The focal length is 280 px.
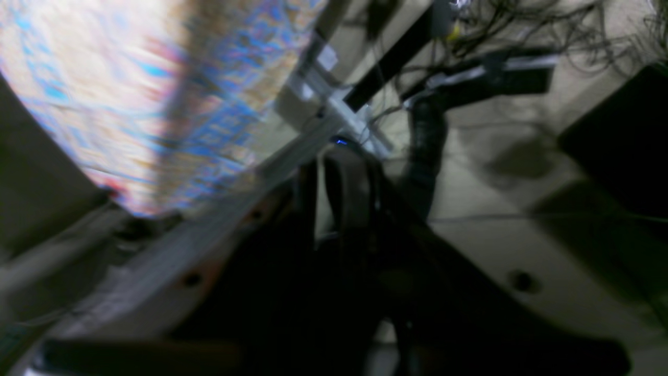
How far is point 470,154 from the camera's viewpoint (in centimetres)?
82.6

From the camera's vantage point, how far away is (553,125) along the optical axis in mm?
690

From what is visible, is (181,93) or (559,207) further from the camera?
(559,207)

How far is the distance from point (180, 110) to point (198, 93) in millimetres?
24

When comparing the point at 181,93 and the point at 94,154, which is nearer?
the point at 181,93

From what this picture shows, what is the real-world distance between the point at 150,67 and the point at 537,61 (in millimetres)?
760

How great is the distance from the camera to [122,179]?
0.350 metres

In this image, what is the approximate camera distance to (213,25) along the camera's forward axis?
7.59 inches

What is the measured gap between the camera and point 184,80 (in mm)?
220

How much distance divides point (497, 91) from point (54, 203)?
7.069 ft

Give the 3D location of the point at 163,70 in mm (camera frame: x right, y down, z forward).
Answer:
(-132, -90, 211)

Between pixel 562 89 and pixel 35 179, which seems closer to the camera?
pixel 562 89

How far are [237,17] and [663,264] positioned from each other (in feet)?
3.632

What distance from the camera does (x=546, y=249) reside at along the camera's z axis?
0.860 m

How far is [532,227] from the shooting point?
0.850m

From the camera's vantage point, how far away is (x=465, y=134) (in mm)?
806

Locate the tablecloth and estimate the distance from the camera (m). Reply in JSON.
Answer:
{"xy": [104, 94], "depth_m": 0.268}

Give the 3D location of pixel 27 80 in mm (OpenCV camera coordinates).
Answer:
(-380, -135, 336)
